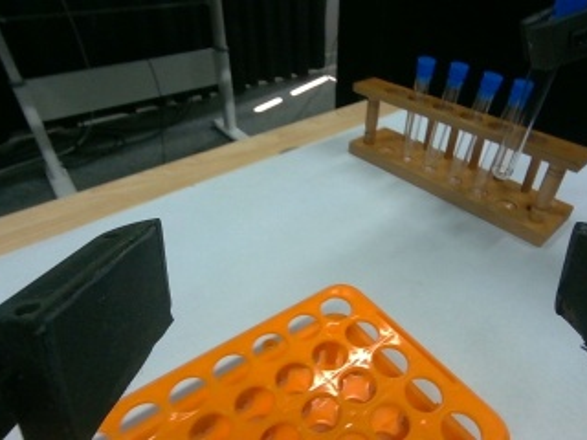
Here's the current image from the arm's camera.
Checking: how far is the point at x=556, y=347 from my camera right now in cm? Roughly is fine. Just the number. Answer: 26
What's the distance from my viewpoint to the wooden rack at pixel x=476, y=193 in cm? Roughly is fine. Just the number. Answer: 38
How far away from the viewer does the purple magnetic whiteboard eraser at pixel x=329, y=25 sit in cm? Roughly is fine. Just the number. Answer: no purple magnetic whiteboard eraser in this image
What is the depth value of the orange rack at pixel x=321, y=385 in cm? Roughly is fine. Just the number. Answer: 19
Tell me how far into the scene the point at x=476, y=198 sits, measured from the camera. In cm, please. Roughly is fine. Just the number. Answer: 38
